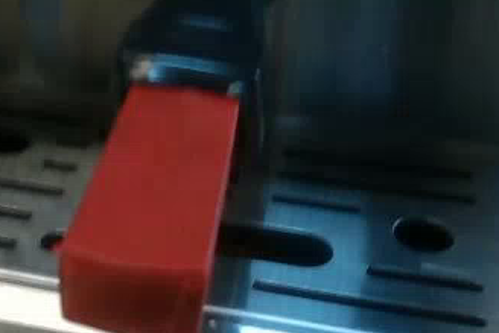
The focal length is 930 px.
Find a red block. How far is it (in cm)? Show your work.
Location: (139, 241)
Edges: (84, 198), (219, 223)
Apparent span = √((219 - 84)² + (223 - 198)²) = 137 px
Physical span ≈ 2.0 cm
Depth = focal length · physical span / apparent span = 930 · 2.0 / 137 = 13.6 cm
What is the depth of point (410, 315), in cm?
26.7
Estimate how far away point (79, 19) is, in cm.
34.1
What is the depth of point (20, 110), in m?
0.347
